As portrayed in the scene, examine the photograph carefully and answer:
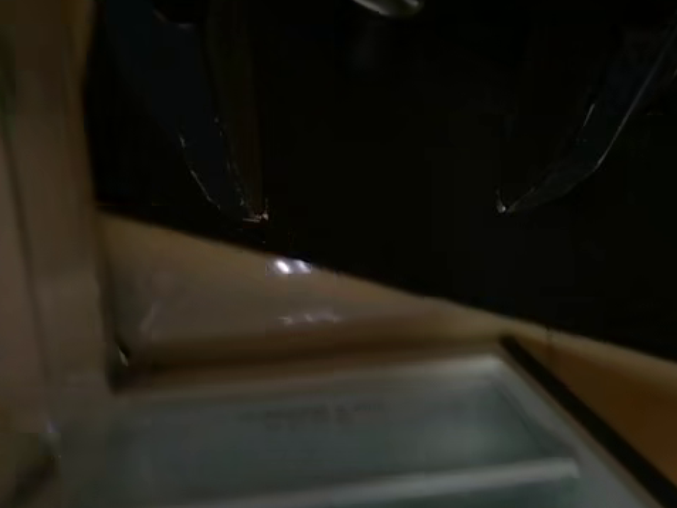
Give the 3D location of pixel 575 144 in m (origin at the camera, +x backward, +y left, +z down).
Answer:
(-0.080, -0.034, -0.016)

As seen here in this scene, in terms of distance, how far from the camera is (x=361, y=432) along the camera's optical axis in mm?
561

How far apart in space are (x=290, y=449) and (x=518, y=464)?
21.1cm

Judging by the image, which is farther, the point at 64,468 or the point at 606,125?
the point at 64,468

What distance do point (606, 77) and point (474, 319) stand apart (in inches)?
27.46

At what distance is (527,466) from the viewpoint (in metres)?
0.472

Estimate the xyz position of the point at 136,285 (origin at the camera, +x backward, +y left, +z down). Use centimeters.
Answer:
(-67.9, 24.5, 3.9)

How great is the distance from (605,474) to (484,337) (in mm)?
309

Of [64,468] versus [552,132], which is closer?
[552,132]

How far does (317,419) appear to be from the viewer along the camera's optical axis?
59.4 cm

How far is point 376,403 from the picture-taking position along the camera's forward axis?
0.623 metres

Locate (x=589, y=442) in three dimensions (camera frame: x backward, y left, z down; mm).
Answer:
(-484, -221, 165)

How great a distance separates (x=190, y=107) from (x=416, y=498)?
1.485 feet

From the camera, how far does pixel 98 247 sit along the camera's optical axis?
2.090 feet

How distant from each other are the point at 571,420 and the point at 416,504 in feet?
0.568

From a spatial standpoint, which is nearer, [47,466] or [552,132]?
[552,132]

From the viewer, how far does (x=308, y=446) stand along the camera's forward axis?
0.540 meters

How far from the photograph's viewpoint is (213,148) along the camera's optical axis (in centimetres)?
8.2

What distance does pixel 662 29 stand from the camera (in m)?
0.065

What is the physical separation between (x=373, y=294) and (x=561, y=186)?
62.9cm

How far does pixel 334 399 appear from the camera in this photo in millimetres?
628
